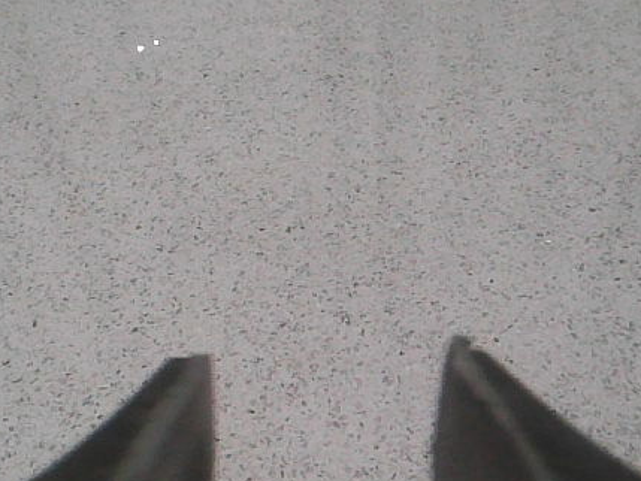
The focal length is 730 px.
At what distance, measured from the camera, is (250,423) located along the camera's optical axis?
11.82 inches

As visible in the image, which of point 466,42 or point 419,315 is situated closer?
point 419,315

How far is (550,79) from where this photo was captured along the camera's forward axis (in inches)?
17.02

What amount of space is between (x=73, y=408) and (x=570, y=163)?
27.0cm

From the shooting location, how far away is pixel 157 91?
45.8 centimetres

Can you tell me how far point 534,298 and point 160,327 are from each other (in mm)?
170

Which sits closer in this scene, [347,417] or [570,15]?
[347,417]

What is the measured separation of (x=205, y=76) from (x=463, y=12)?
0.581ft

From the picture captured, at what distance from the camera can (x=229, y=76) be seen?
0.46 metres

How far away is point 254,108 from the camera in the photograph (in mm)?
439

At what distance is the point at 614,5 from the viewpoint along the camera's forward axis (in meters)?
0.48

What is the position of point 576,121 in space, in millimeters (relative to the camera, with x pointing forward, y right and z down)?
(406, 142, -66)

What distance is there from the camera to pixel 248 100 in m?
0.44

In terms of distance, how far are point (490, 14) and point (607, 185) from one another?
169 mm

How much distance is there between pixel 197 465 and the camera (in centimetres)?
10.5

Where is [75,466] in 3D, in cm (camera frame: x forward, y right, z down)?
(8.3, -2.7, 2.5)

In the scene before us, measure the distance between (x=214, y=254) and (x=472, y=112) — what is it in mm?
170

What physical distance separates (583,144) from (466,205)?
0.257ft

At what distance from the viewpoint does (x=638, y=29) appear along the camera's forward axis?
45.9 centimetres

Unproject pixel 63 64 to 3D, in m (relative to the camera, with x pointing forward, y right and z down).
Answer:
(0.486, -0.170, -0.116)

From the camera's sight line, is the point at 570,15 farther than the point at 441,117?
Yes

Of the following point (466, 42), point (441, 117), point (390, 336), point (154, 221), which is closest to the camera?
point (390, 336)

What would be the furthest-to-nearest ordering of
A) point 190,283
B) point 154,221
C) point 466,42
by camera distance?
point 466,42 > point 154,221 > point 190,283
